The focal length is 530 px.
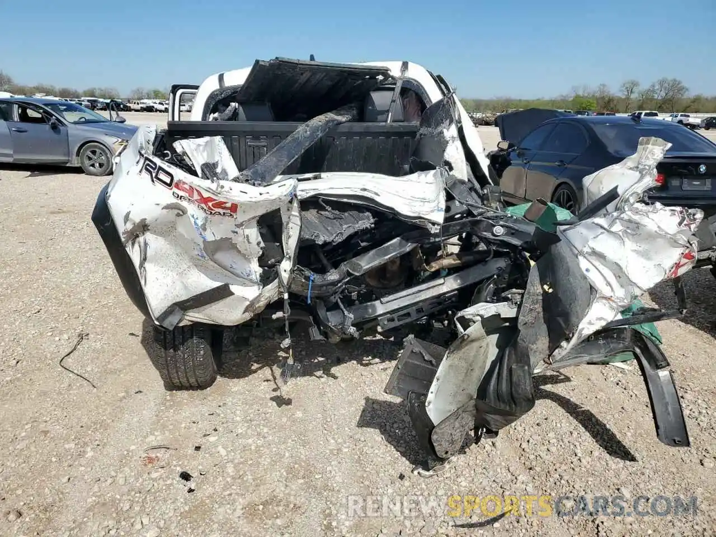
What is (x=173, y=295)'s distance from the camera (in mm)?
2619

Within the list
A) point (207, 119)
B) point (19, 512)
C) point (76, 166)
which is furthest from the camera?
point (76, 166)

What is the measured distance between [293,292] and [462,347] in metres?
0.91

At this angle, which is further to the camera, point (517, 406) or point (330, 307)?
point (330, 307)

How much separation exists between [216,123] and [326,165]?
0.77 metres

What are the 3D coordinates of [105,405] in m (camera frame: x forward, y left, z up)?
(3.28, 1.56, -0.85)

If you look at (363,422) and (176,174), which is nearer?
(176,174)

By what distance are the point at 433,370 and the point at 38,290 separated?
414 centimetres

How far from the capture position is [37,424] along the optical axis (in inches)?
120

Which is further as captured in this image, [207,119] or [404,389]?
[207,119]

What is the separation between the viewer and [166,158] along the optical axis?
312 cm

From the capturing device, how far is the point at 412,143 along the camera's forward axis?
3729 mm

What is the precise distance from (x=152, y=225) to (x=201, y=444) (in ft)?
4.11

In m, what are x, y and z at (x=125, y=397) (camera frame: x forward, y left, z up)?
(3.36, 1.48, -0.82)

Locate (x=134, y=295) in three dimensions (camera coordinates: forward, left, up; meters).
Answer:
(2.81, 1.19, -0.14)

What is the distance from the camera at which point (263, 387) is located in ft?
11.5

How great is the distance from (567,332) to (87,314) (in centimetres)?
392

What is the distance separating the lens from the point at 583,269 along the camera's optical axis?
246 cm

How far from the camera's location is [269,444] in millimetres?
2943

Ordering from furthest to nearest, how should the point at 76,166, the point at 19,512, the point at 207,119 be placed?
the point at 76,166 > the point at 207,119 > the point at 19,512

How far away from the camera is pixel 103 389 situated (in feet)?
11.3

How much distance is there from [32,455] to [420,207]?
243cm

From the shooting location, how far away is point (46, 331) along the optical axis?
13.9 ft
